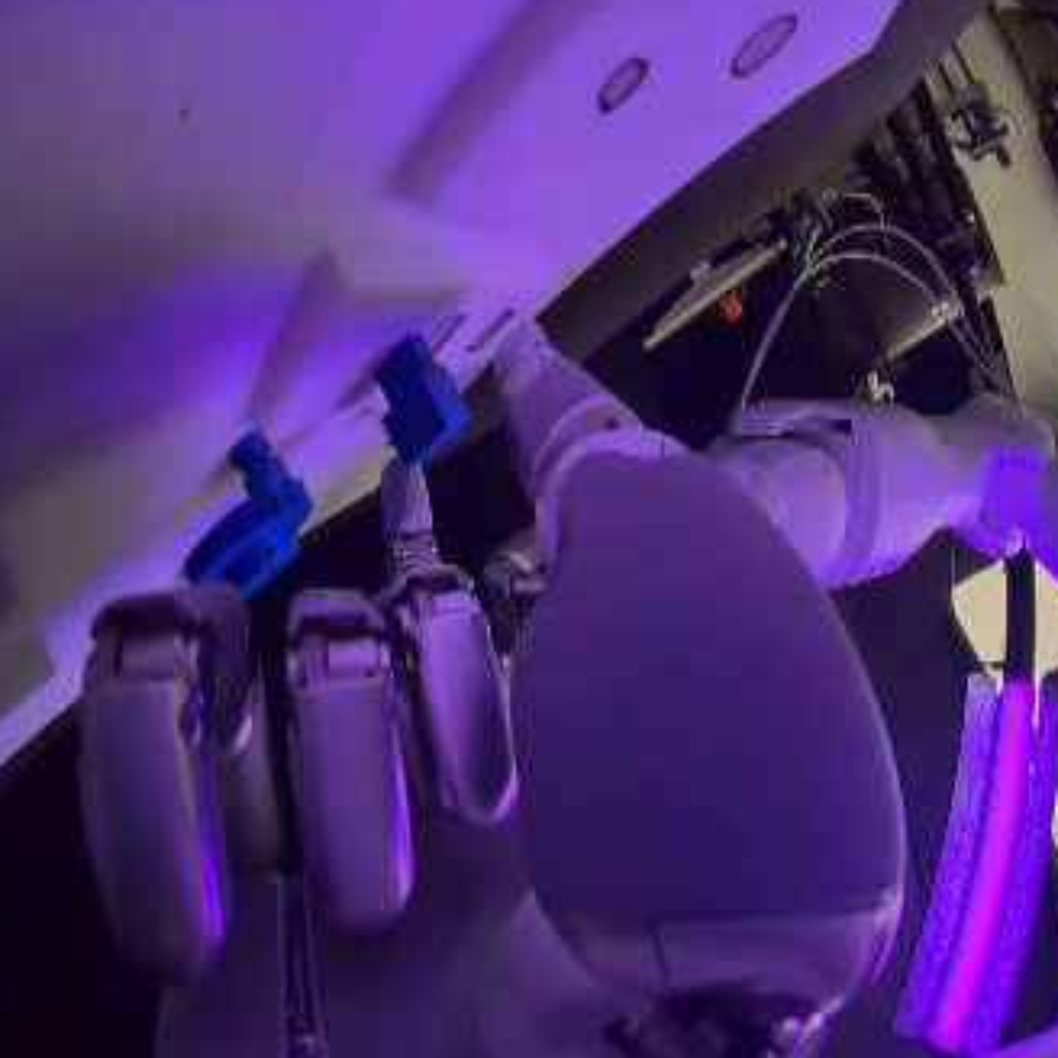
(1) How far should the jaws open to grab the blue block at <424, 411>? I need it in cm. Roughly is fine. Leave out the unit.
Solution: 2
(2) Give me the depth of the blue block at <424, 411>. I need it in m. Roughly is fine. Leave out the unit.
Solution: 0.12
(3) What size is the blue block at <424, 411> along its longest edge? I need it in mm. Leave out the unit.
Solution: 30
